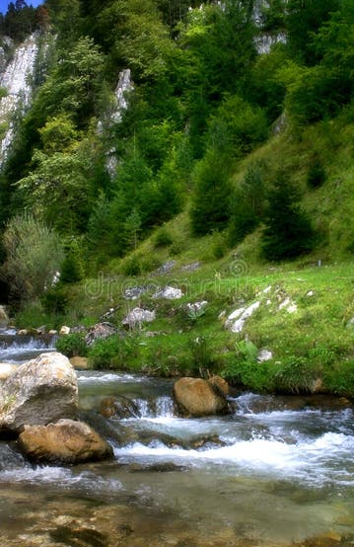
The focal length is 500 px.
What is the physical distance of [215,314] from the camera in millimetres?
17172

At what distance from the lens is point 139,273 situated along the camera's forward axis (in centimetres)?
3054

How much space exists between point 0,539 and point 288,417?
7.22 meters

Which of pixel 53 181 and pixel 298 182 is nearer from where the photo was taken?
pixel 298 182

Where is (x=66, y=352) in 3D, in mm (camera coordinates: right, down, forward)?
(-4453, 3215, 20527)

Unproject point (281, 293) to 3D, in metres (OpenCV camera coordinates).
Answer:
(3.19, 0.62, 15.29)

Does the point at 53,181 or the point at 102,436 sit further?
the point at 53,181

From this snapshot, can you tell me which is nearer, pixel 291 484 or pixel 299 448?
pixel 291 484

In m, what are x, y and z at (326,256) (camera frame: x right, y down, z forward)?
(6.15, -0.70, 20.51)

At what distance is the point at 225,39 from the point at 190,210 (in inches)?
697

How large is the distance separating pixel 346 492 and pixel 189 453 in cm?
314

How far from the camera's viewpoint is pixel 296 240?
852 inches

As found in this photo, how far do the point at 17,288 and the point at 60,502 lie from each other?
3537 centimetres

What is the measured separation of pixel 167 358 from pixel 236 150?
69.7ft

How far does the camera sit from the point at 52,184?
46.9 m

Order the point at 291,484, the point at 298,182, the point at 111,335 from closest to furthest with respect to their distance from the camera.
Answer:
the point at 291,484, the point at 111,335, the point at 298,182

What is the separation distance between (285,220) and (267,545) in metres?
17.4

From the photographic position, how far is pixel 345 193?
2259 cm

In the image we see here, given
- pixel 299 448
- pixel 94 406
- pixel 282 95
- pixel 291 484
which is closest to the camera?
pixel 291 484

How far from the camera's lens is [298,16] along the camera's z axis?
30.3 meters

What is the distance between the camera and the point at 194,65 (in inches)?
1759

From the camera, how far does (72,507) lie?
247 inches

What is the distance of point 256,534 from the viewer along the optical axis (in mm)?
5447
